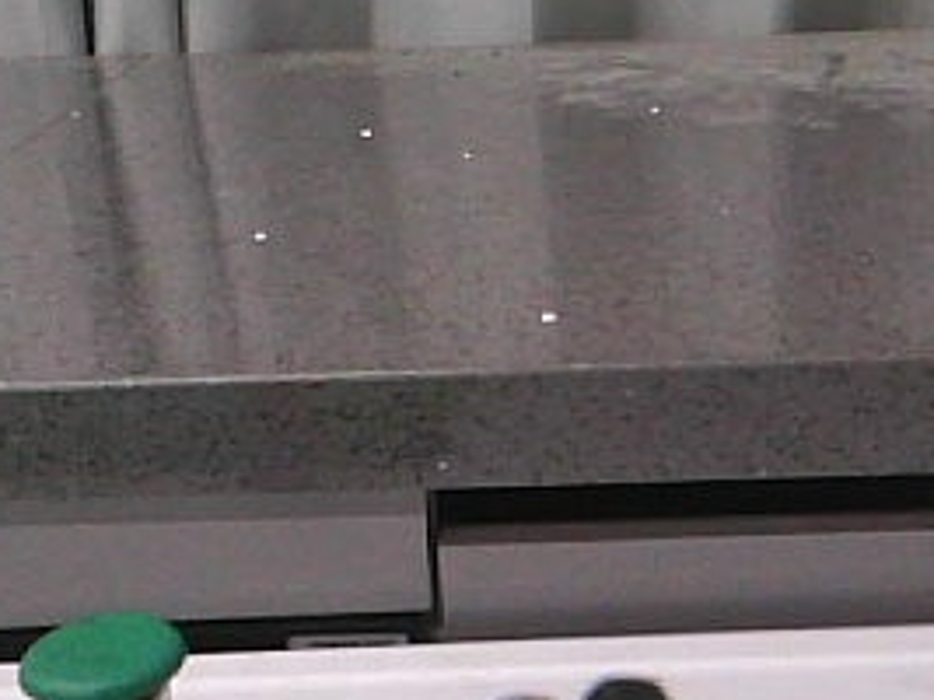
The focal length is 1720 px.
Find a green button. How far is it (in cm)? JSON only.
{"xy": [99, 666], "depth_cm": 40.8}
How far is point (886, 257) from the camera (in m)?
0.632
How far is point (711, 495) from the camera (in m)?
0.571
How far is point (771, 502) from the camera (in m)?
0.570
